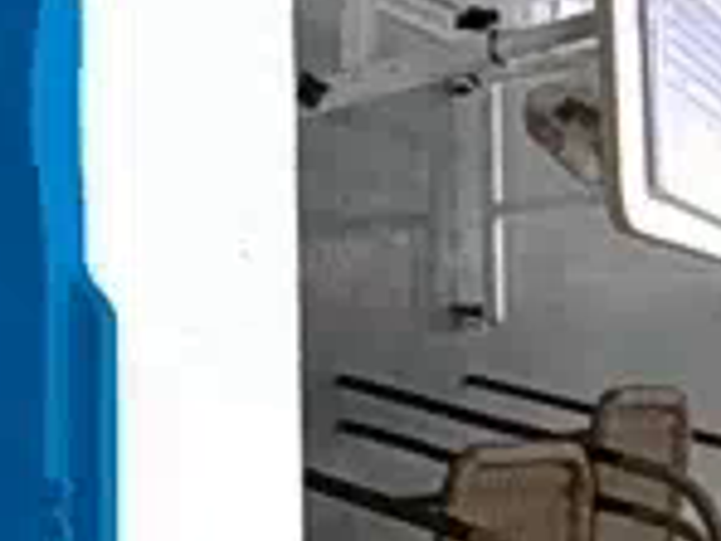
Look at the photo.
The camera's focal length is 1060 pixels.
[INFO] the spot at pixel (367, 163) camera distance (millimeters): 1969
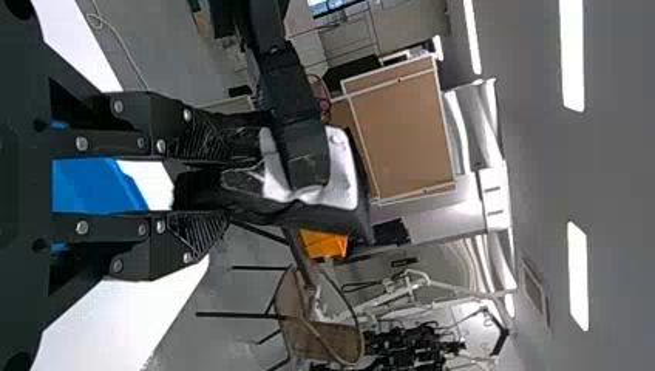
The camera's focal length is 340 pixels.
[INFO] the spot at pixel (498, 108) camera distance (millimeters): 4400
